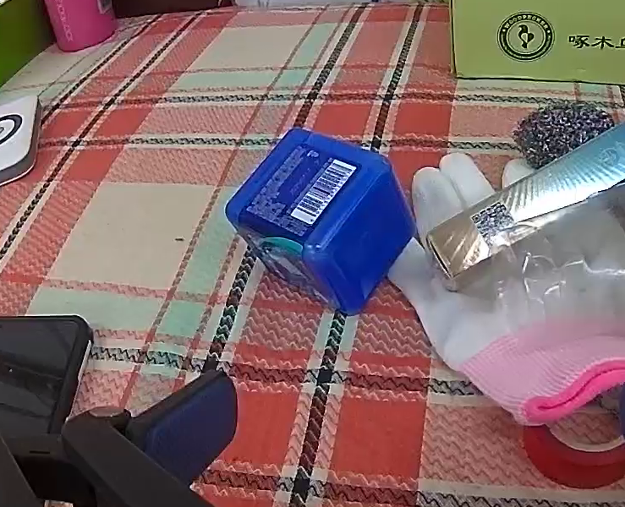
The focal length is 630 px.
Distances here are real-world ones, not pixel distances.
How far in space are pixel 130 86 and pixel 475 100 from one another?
263 mm

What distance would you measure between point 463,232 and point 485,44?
7.57 inches

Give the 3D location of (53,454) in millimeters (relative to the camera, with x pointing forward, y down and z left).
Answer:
(92, 32, 43)

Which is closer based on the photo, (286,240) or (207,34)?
(286,240)

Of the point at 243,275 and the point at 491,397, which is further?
the point at 243,275

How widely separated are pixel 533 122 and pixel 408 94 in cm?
11.3

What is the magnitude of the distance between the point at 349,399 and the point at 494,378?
0.188ft

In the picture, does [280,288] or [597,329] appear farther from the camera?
[280,288]

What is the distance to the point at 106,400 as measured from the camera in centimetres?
26.0

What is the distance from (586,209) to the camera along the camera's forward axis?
0.775ft

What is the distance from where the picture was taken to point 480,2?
0.356m

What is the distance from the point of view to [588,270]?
248 mm

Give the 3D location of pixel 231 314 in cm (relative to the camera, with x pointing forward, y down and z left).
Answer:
(28.7, 2.8, 3.8)

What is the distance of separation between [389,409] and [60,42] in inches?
19.87

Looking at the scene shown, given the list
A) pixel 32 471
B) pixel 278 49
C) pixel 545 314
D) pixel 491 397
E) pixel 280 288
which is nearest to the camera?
pixel 32 471

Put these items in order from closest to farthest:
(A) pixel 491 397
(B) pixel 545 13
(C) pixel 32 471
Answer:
1. (C) pixel 32 471
2. (A) pixel 491 397
3. (B) pixel 545 13

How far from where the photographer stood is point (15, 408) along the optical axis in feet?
0.836

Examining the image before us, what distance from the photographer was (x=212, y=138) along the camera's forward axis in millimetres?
393

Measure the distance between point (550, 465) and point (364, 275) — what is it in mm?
111

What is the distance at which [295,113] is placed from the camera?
1.302ft

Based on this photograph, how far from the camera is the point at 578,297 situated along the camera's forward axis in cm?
24.7

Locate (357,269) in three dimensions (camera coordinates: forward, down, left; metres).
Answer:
(0.262, 0.007, -0.019)

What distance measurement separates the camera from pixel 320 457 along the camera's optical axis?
0.226m
